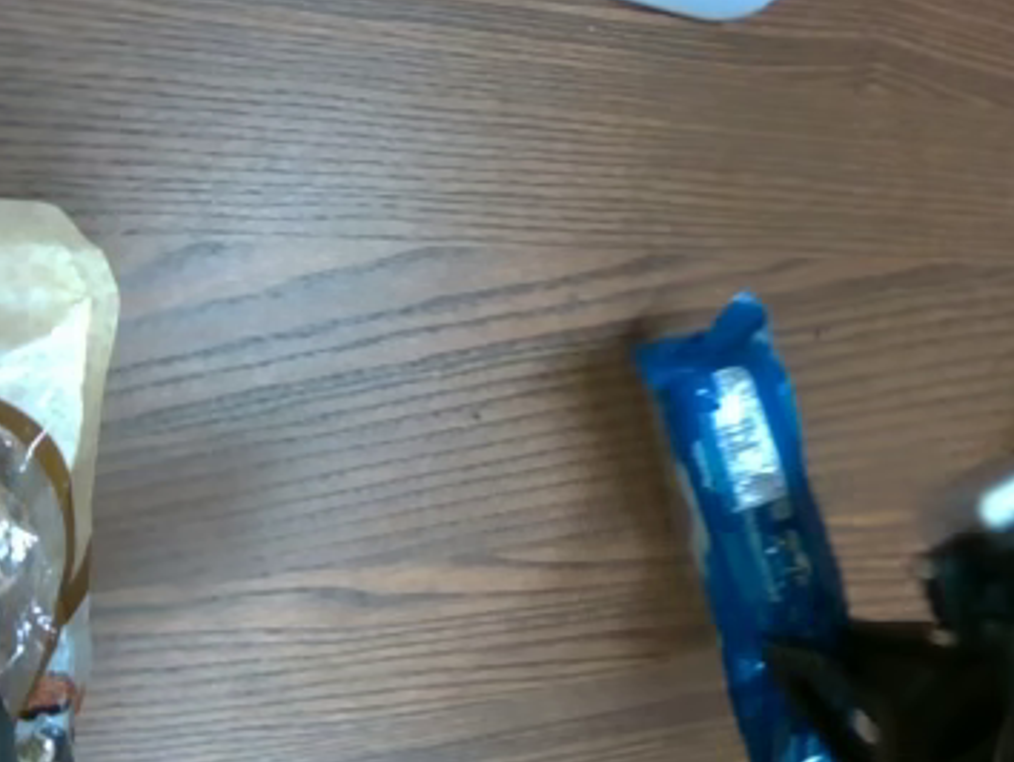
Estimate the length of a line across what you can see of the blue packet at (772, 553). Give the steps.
Actual span ≈ 4.8 cm
Endpoints: (702, 572), (827, 539)
Span in the image = √((827 − 702)² + (572 − 539)²) = 129 px
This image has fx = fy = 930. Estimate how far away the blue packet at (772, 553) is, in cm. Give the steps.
Depth = focal length × actual span / span in the image = 930 × 4.8 / 129 = 34.6 cm
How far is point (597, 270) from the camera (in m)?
0.379
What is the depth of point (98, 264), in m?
0.260
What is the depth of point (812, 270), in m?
0.422
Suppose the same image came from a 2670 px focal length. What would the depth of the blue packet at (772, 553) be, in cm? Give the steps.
Depth = focal length × actual span / span in the image = 2670 × 4.8 / 129 = 99.3 cm
